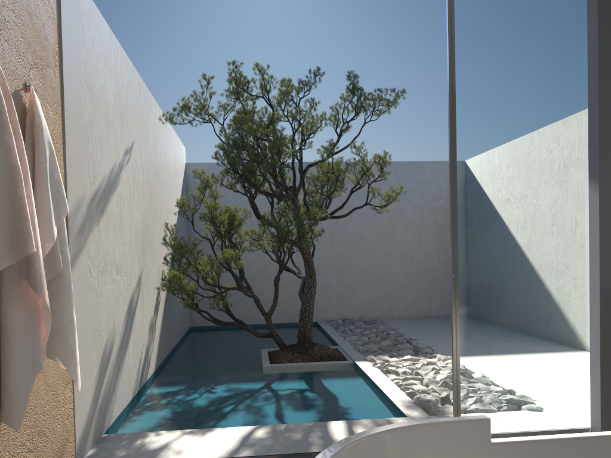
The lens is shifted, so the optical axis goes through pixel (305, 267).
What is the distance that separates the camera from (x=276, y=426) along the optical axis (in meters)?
3.71

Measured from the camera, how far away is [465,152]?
10.7 feet

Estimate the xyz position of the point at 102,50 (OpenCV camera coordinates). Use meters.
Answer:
(-1.49, -1.60, 3.88)

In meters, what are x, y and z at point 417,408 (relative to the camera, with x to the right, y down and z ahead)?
(0.86, 1.08, 4.05)

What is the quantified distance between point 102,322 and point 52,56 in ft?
5.72

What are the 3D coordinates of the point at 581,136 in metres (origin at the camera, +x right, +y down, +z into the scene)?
(1.74, -0.83, 3.34)

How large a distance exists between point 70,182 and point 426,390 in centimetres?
318

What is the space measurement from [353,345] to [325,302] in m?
2.42

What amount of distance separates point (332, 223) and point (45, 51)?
6.61 metres

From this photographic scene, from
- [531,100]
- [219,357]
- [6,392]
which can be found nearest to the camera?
[6,392]

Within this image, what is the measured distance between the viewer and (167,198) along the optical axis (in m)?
6.74

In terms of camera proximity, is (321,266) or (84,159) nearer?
(84,159)

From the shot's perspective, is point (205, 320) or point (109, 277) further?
point (205, 320)

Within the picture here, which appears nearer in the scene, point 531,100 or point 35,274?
point 35,274

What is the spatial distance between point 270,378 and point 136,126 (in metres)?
2.77

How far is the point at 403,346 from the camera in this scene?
6.54m

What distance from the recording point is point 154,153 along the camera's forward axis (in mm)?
5891

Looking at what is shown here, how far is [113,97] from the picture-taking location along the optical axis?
4141 millimetres

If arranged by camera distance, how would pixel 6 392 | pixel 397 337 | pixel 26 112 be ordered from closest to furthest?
pixel 6 392 < pixel 26 112 < pixel 397 337

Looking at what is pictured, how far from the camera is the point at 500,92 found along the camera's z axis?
129 inches

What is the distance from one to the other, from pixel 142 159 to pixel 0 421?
11.6 ft

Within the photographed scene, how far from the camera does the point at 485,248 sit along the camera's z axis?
3291 mm

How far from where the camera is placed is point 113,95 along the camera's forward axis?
414cm
